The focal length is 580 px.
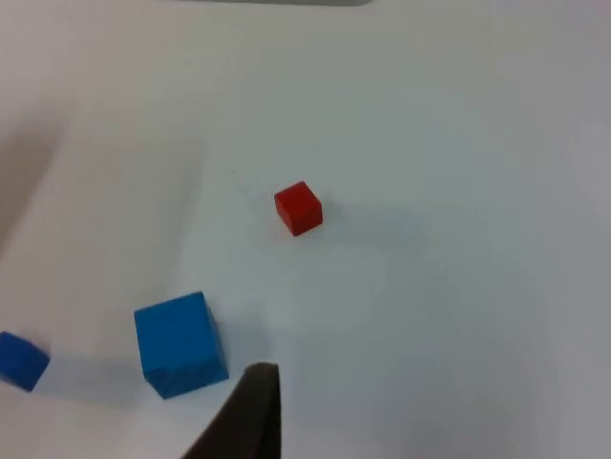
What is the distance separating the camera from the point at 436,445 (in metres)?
0.39

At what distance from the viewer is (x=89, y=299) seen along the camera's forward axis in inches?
18.35

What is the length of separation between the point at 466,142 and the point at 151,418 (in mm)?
356

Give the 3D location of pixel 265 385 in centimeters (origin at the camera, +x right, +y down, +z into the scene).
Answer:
(-0.7, 2.5, 10.5)

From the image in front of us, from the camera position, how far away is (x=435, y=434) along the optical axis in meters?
0.39

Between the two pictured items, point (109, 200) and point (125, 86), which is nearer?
point (109, 200)

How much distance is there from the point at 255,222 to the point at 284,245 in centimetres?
3.6

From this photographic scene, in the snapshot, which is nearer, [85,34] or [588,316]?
[588,316]

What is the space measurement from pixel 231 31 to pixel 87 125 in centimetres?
19.1

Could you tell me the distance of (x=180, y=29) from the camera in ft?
2.13

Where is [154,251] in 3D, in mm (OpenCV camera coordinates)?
(-126, 5, 488)

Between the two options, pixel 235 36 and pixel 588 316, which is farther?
pixel 235 36

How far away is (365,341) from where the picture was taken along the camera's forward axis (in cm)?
43.2

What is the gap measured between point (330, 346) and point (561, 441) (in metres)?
0.17

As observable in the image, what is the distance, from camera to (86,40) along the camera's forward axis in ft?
2.12

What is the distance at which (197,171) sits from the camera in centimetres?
53.4

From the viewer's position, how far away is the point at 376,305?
17.64 inches
